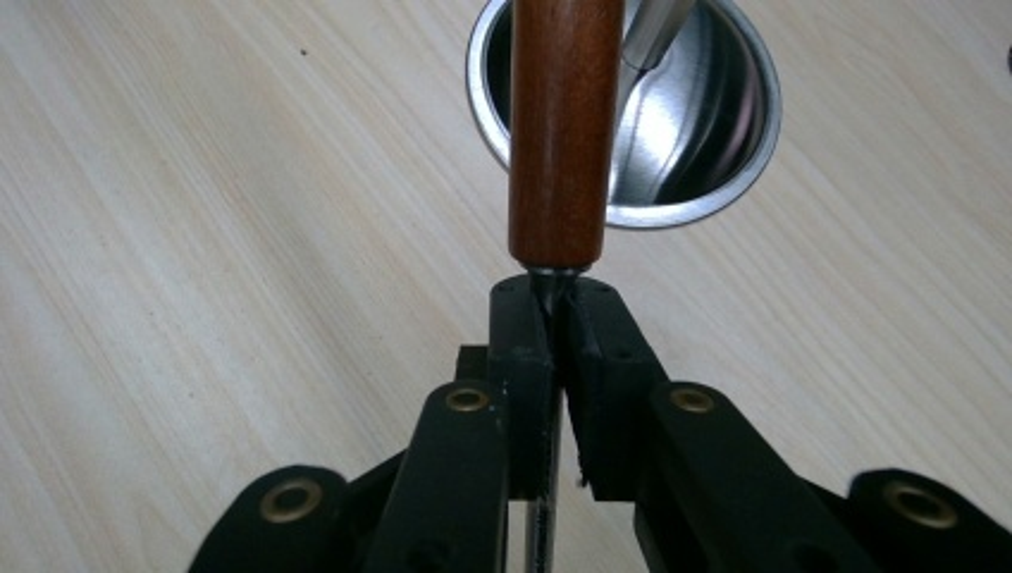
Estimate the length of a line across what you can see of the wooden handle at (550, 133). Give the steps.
Actual size ≈ 1.7 cm
Edges: (512, 133), (612, 135)
Apparent size = √((612 - 512)² + (135 - 133)²) = 100 px
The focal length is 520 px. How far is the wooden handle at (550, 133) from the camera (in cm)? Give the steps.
Distance = focal length × actual size / apparent size = 520 × 1.7 / 100 = 8.8 cm
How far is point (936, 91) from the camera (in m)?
0.26
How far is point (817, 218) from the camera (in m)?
0.24
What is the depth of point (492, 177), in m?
0.22
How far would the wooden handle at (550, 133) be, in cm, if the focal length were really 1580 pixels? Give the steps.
Distance = focal length × actual size / apparent size = 1580 × 1.7 / 100 = 26.9 cm
